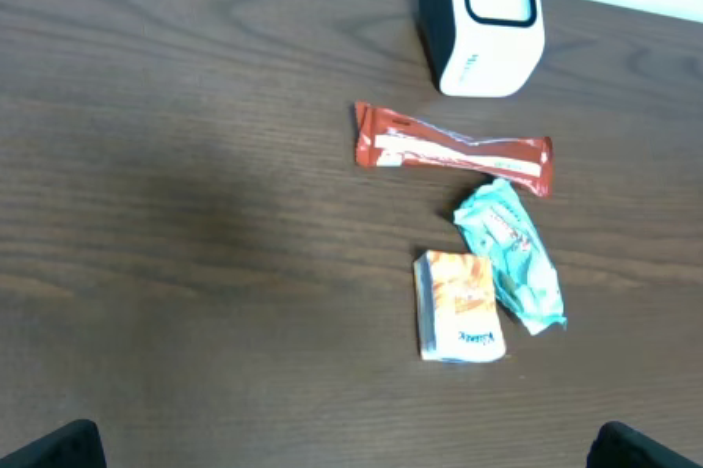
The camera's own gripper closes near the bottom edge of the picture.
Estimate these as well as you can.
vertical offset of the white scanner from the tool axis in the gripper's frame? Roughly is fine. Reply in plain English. That's 7 cm up, gripper frame.
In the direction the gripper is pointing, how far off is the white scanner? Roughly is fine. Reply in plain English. Approximately 38 cm.
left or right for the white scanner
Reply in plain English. I'd say right.
